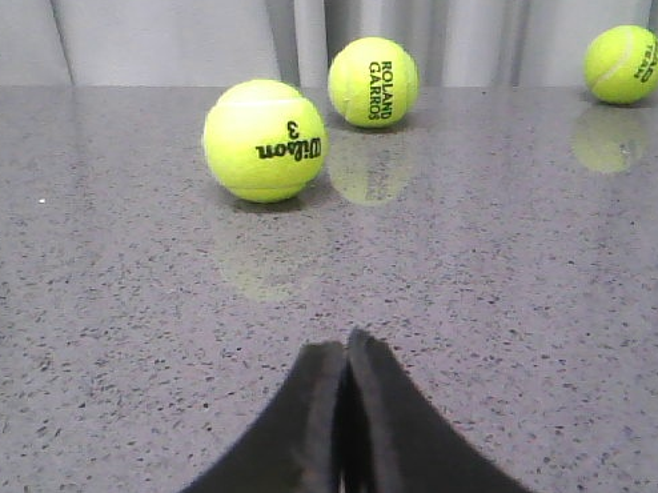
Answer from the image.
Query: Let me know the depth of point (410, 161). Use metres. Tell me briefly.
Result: The distance from the camera to point (410, 161) is 0.443 metres.
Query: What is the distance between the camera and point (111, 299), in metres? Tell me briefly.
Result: The camera is separated from point (111, 299) by 0.287 metres.
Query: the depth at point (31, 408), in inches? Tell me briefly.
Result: In this image, the depth of point (31, 408) is roughly 8.9 inches.
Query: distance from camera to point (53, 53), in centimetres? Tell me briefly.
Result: The z-distance from the camera to point (53, 53) is 61.6 centimetres.
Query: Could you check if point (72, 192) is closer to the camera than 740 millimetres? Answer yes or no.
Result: Yes.
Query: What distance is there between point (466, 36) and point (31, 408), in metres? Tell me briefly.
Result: The Euclidean distance from point (466, 36) to point (31, 408) measures 0.521 metres.
